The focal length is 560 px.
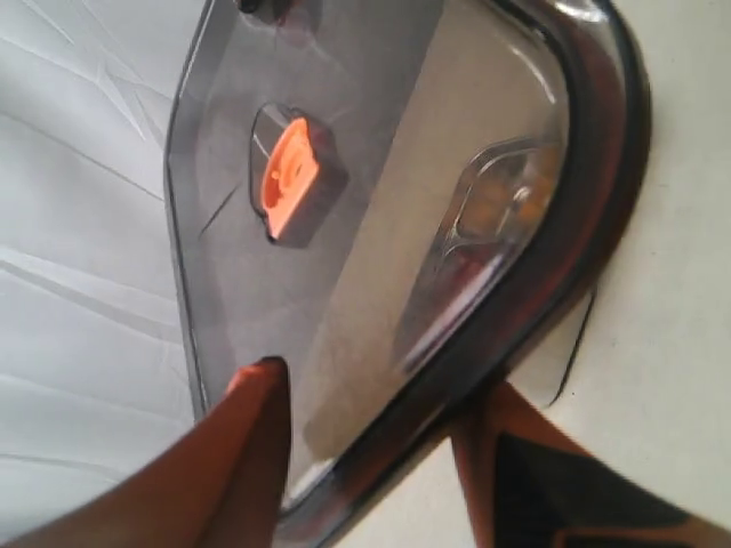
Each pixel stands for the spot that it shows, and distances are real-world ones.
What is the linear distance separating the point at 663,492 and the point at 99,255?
2.235 ft

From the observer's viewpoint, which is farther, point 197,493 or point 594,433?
point 594,433

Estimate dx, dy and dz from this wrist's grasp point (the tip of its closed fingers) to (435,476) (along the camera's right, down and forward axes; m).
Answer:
(0.058, 0.158, 0.351)

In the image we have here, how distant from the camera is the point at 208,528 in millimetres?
63

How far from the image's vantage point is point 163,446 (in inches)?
30.54

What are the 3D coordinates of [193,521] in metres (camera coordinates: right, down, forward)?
(-0.019, 0.030, 0.063)

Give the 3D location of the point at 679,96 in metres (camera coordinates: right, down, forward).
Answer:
(0.240, -0.116, 0.434)

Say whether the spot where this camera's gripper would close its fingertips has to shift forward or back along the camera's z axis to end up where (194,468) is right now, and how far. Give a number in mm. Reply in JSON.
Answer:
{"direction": "back", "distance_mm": 44}

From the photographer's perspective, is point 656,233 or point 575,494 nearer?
point 575,494

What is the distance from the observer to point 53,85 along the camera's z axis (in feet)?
2.362

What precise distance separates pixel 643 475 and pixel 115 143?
70.7cm

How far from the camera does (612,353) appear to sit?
384 millimetres

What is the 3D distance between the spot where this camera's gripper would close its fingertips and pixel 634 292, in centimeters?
32.8

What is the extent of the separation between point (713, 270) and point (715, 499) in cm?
13.4

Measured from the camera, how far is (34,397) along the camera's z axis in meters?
0.702

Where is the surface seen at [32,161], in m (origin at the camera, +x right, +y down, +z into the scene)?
(-0.412, -0.107, 0.707)

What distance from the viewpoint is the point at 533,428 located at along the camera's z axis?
8.6 cm

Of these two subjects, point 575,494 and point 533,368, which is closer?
point 575,494

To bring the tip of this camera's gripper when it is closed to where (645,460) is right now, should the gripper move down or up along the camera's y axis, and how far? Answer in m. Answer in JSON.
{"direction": "down", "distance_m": 0.093}

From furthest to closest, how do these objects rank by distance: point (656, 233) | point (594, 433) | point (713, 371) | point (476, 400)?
point (656, 233)
point (594, 433)
point (713, 371)
point (476, 400)

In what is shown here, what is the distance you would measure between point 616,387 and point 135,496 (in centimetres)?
36.3

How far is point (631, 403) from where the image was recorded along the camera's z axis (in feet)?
1.173

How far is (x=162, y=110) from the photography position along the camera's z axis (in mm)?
788

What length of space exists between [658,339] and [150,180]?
0.655m

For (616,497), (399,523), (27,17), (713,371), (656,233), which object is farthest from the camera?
(27,17)

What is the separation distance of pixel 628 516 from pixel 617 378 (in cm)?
34.2

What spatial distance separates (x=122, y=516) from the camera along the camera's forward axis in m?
0.065
